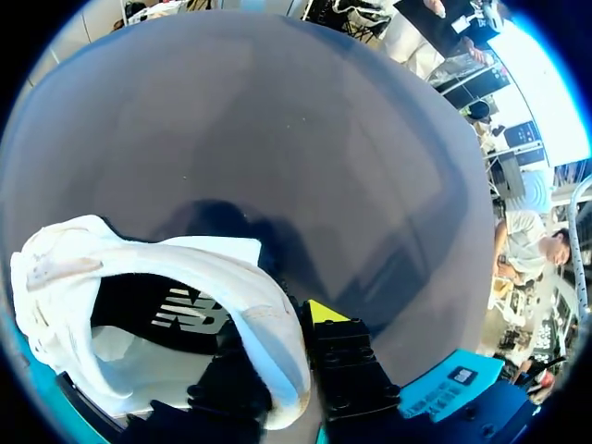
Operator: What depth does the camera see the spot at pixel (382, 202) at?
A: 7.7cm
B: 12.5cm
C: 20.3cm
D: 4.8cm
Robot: C: 20.3cm
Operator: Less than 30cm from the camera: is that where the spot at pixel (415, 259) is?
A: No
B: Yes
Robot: B: Yes
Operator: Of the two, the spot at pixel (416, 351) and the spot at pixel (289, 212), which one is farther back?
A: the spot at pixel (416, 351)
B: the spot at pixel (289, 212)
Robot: A: the spot at pixel (416, 351)
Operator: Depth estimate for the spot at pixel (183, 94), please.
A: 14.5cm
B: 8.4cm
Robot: A: 14.5cm
